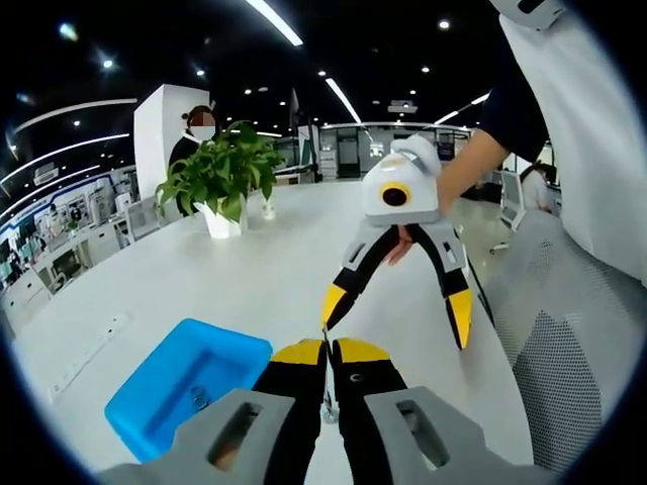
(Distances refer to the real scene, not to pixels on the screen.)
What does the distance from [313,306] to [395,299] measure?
0.12m

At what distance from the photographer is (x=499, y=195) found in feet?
12.53

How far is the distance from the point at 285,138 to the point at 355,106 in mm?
2016

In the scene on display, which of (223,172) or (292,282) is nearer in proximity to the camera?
(292,282)

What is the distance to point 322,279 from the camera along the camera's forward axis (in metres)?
0.36

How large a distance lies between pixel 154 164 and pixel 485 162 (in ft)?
11.57

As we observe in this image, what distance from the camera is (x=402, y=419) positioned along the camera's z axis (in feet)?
0.14

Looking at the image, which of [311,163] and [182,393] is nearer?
[182,393]

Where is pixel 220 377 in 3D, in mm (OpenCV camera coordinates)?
(-116, 146, 177)

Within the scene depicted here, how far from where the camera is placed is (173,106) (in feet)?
6.62

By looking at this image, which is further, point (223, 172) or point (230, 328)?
point (223, 172)

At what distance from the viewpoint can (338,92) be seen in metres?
3.81

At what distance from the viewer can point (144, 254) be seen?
53.8 cm

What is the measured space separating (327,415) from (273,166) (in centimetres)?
58.8

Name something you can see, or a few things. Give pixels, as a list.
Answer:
- potted plant (217,181)
- mesh chair (566,343)

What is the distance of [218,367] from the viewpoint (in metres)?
0.19

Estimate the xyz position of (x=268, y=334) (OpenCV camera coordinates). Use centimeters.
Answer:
(-7.5, 11.6, 24.5)

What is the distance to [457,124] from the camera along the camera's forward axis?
15.265 feet
